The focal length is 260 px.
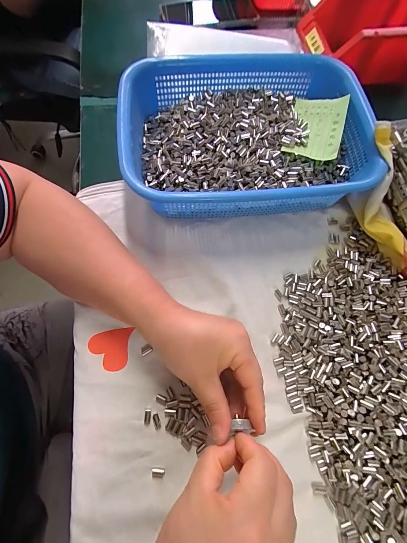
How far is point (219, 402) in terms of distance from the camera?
8.07 inches

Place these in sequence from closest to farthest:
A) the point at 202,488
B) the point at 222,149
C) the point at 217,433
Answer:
the point at 202,488 < the point at 217,433 < the point at 222,149

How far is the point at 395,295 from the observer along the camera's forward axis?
0.282m

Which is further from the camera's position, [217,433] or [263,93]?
[263,93]

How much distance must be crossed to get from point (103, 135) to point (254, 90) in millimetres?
223

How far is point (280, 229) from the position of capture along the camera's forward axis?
32.3cm

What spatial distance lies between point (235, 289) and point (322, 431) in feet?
0.525

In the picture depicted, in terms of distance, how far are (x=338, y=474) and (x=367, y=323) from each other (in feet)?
0.470

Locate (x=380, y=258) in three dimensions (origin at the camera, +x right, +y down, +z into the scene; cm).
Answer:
(20.7, -1.5, 30.4)

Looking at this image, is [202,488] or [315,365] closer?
[202,488]

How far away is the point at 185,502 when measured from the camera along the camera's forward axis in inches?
6.70

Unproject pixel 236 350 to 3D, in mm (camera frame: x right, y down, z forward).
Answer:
(26, 62, 203)

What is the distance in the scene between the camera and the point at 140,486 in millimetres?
231

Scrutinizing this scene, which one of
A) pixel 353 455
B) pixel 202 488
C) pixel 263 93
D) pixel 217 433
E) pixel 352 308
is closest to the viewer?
pixel 202 488

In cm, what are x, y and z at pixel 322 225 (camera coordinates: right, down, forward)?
(15.2, -5.8, 33.0)

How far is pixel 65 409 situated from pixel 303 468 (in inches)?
13.56

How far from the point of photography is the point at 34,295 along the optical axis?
44.7cm

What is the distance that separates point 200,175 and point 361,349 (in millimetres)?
251

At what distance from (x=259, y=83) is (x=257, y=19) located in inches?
8.76

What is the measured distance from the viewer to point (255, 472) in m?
0.163

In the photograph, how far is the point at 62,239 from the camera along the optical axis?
0.242 meters

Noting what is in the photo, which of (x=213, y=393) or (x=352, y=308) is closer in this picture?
(x=213, y=393)

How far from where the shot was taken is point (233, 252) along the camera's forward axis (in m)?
0.309
